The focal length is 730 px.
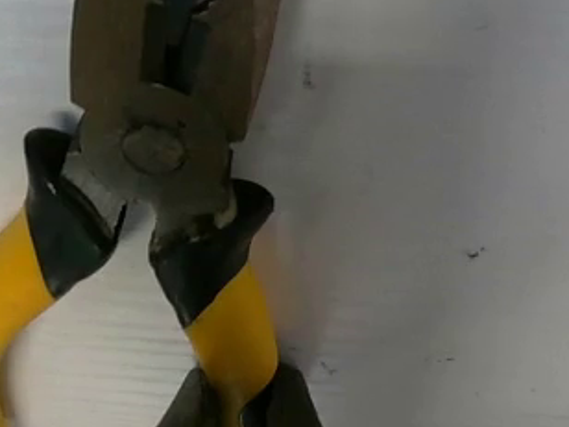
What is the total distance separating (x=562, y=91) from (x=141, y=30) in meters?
0.055

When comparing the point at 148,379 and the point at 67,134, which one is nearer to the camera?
the point at 67,134

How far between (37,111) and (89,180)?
1.4cm

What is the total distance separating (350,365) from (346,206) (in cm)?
4.1

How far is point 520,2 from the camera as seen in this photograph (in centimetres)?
9.2

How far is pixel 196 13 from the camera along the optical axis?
0.091m

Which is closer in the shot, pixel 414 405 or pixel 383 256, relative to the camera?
pixel 383 256

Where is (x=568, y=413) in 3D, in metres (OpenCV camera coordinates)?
(0.059, 0.041, 0.146)

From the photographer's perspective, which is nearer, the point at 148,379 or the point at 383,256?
the point at 383,256

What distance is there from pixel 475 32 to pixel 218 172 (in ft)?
0.124

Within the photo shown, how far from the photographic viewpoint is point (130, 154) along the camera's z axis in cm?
9.8

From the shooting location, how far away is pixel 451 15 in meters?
0.094

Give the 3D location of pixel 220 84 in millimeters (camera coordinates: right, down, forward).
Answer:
(-8, -16, 95)

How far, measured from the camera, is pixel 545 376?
139 mm

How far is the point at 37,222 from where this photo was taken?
0.108 meters

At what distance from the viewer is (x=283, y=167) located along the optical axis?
0.110m

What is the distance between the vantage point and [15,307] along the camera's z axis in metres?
0.119
